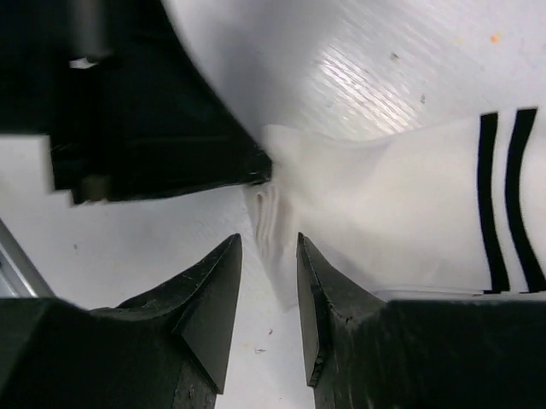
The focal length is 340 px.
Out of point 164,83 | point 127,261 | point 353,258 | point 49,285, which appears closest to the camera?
point 164,83

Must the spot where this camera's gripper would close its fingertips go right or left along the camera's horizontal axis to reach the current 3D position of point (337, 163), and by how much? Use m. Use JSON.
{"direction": "right", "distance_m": 0.036}

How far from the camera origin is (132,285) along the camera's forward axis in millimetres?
235

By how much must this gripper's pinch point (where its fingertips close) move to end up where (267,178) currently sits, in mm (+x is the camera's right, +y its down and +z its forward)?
(-2, -32, 40)

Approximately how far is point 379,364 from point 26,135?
0.431ft

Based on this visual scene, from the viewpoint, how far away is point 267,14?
18.9 cm

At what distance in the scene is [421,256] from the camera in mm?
167

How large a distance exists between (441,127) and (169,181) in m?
0.129

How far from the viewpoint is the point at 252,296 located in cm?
20.2

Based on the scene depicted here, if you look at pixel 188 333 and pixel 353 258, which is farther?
pixel 353 258

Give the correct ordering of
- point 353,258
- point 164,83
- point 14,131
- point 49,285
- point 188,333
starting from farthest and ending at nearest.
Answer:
point 49,285 → point 353,258 → point 164,83 → point 14,131 → point 188,333

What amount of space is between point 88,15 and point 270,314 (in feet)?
0.543

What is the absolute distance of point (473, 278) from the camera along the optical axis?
159 millimetres

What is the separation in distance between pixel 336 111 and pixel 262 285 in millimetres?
108

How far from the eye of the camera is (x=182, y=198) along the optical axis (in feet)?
0.710

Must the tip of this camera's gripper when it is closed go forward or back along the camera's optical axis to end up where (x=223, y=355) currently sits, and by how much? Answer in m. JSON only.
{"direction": "back", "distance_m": 0.033}

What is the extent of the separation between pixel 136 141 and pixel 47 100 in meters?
0.033

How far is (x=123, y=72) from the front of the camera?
11.9 centimetres

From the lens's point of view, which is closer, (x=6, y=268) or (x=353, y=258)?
(x=353, y=258)

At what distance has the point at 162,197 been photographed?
145mm

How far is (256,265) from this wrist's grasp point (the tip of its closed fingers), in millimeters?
55

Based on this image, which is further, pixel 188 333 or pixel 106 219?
pixel 106 219

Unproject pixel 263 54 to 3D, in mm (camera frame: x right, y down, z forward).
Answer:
(-10, -85, 191)

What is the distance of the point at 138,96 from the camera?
12.6 cm

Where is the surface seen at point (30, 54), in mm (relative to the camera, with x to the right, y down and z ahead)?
(-73, -44, 97)

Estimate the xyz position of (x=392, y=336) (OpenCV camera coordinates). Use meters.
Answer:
(0.012, 0.015, 0.037)

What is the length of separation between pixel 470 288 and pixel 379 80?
0.366ft
